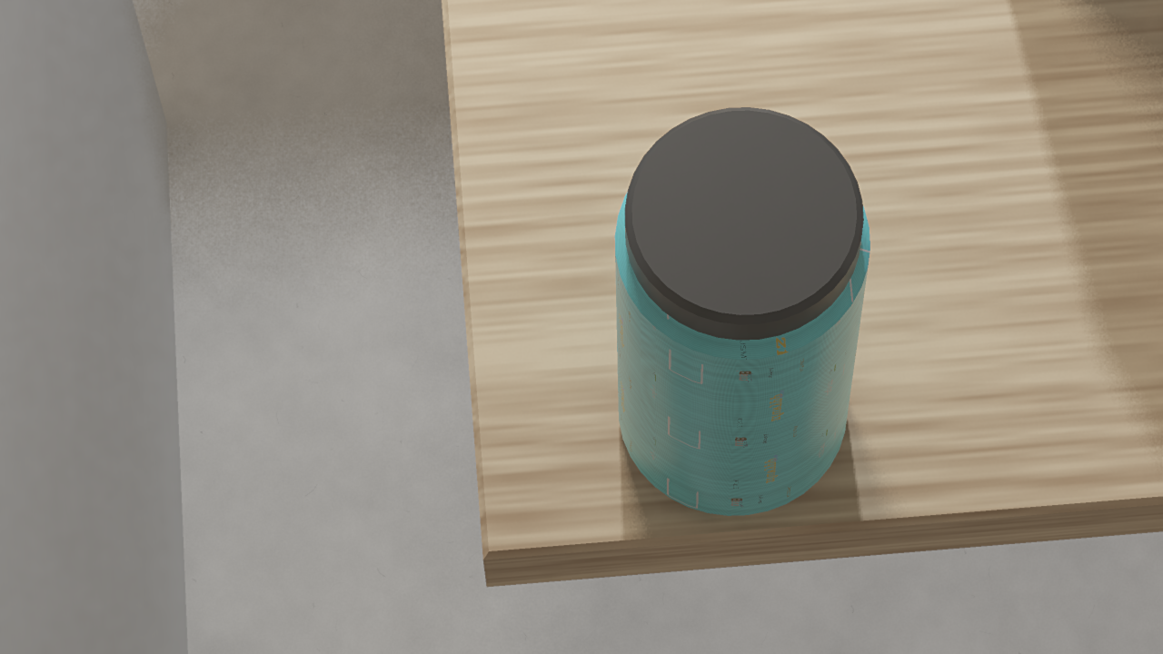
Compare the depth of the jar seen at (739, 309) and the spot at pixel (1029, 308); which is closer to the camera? The jar seen at (739, 309).
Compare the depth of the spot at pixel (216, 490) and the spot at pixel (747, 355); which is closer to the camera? The spot at pixel (747, 355).
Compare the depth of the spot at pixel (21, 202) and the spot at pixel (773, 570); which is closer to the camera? The spot at pixel (21, 202).
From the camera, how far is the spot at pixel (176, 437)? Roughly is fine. 6ft.
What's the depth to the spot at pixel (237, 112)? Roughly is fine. 7ft.
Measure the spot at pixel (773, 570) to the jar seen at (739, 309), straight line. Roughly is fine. 3ft.
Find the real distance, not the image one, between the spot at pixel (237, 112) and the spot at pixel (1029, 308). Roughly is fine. 3ft.
